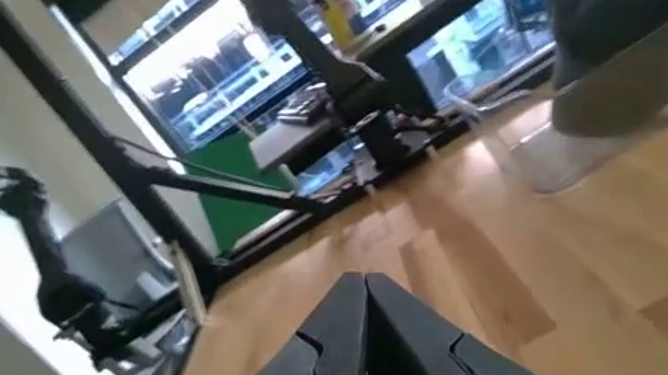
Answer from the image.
**Question:** How far apart, point to point, are the spot at pixel (x=193, y=240) and the spot at pixel (x=344, y=76)? Measure in inches.
**Answer:** roughly 14.1 inches

**Question:** How far apart, point to point, are the spot at pixel (x=193, y=341) and the spot at pixel (x=140, y=106)? Measure in inches.
**Answer:** roughly 130.8 inches

**Question:** How far apart, point to point, are the spot at pixel (x=620, y=130) and the spot at pixel (x=520, y=213)? Measure in inches.
**Answer:** roughly 4.6 inches

**Question:** Of the two, the spot at pixel (x=520, y=213) and the spot at pixel (x=183, y=134), which is closest to the camera?
**Answer:** The nearer one is the spot at pixel (x=520, y=213).

**Question:** Compute the depth of the spot at pixel (x=140, y=106) in camera coordinates. Measure in inches.
**Answer:** It's roughly 143.7 inches from the lens.

**Question:** Which is farther from the spot the photo was taken from, the spot at pixel (x=620, y=130) or the spot at pixel (x=344, y=76)?
**Answer:** I'd go with the spot at pixel (x=344, y=76).

**Question:** Find which of the spot at pixel (x=193, y=341) and the spot at pixel (x=193, y=240) lies farther from the camera.
**Answer:** The spot at pixel (x=193, y=240) is deeper.

